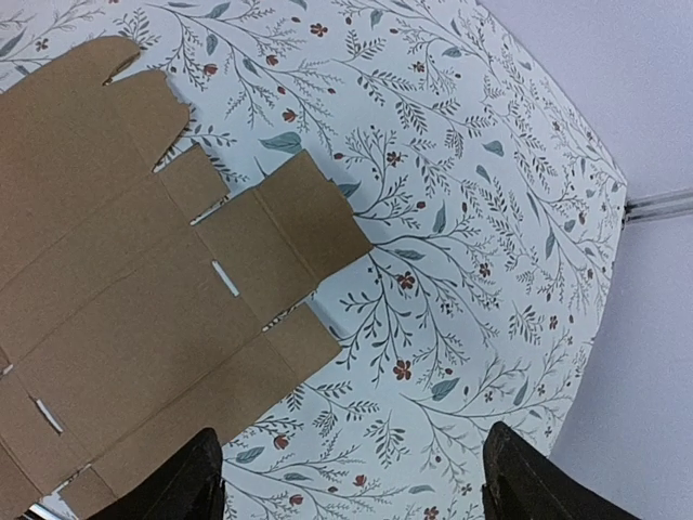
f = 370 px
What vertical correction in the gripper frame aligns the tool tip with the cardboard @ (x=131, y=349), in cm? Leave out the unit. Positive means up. -6.3
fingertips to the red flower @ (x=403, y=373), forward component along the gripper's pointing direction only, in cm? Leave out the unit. 16.9
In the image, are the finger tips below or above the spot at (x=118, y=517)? above
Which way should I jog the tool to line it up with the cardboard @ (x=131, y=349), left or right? left
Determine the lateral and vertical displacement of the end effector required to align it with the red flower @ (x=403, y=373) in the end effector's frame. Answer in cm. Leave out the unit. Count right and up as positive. [4.6, -12.6]
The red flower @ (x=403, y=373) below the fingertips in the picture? no
